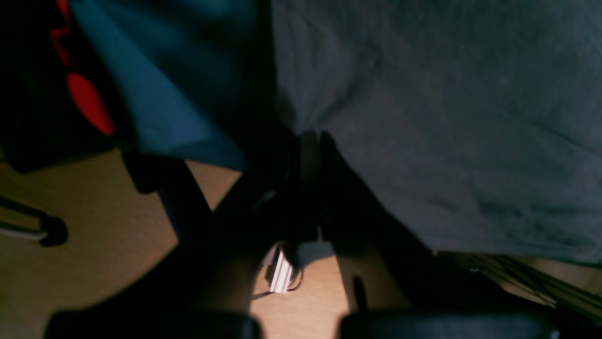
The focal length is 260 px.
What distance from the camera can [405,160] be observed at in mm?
156

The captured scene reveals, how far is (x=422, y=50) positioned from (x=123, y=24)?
15.5 cm

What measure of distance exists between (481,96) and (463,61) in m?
0.026

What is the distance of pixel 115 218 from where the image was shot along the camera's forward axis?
83.9 cm

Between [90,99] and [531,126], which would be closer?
[90,99]

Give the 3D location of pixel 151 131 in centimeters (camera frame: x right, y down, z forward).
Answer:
(-6.2, -1.6, 10.2)

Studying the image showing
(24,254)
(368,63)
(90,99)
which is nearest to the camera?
(90,99)

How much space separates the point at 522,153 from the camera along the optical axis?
17.5cm

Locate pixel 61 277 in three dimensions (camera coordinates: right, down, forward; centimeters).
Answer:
(-79.7, 34.1, 81.7)

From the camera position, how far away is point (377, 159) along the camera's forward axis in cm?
15.3

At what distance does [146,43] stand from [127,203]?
0.910 metres

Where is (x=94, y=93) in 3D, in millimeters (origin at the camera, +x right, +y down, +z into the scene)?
(-80, -30, 96)

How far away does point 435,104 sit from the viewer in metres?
0.157

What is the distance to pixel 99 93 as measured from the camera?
0.320 ft

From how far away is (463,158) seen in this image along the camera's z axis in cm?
16.4

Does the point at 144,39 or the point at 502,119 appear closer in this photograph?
the point at 144,39

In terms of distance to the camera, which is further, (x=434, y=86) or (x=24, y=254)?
(x=24, y=254)

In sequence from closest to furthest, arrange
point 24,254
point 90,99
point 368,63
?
point 90,99 < point 368,63 < point 24,254

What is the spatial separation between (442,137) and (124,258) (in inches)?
40.62

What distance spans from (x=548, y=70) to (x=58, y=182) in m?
1.138

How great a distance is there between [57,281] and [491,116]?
1.201m

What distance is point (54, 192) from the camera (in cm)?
79.4

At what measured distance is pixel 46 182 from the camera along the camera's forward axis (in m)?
0.787
